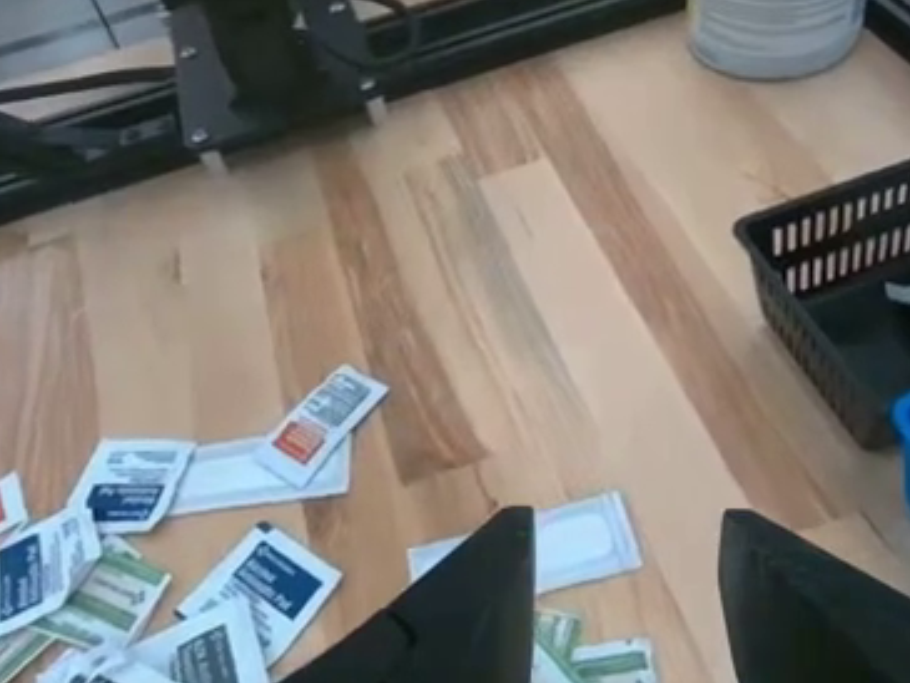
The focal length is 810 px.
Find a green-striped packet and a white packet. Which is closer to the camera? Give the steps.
Green-striped packet: pixel (105, 614), depth: about 32.5 cm
White packet: pixel (320, 422), depth: about 37.3 cm
Comparison: 32.5 < 37.3
Closer to the camera: green-striped packet
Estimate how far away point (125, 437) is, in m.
0.384
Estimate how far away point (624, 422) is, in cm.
35.5
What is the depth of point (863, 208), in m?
0.357
